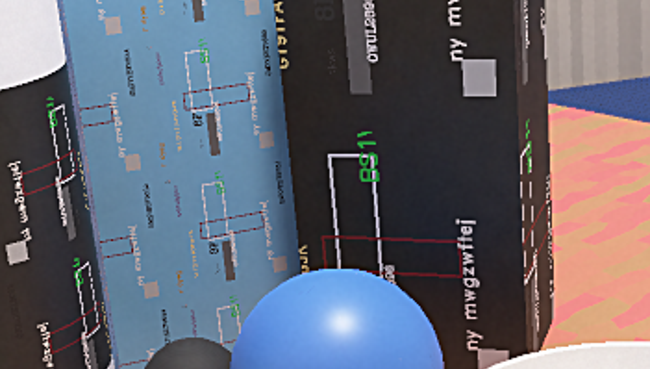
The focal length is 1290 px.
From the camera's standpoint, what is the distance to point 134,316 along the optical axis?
1.719ft

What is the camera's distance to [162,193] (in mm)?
513

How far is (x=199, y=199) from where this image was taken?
1.701 ft

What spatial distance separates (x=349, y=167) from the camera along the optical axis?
19.90 inches

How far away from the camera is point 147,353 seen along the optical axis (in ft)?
1.74

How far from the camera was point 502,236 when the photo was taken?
19.41 inches
